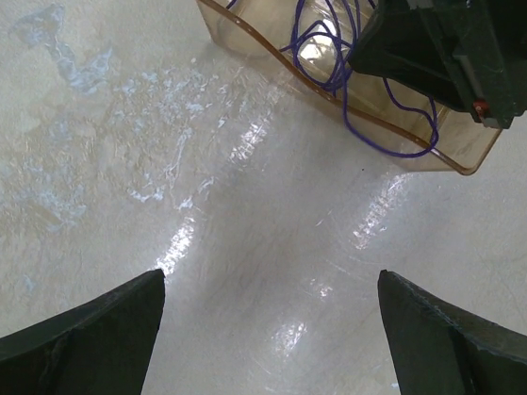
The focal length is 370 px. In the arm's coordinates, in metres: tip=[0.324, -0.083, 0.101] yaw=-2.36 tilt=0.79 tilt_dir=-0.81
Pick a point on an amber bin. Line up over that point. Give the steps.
Amber bin: pixel (252, 28)
Going straight down, the gripper lands at: (272, 251)
Error right in the picture ~ -0.013 m
Error up in the picture ~ 0.138 m
Picture right, in the arm's axes = (cos(yaw), sin(yaw)) = (cos(-2.36), sin(-2.36)) = (-0.710, -0.704)
Picture up, in the arm's axes = (-sin(yaw), cos(yaw)) = (0.704, -0.710)
Move = error right * picture right + error up * picture up = -0.013 * (-0.710, -0.704) + 0.138 * (0.704, -0.710) = (0.106, -0.089) m
New position = tip + move = (0.324, -0.083) + (0.106, -0.089) = (0.430, -0.172) m
Length of the move = sqrt(0.106**2 + (-0.089)**2) = 0.138 m
Already lined up (within 0.02 m)? 0.138 >= 0.02, so no
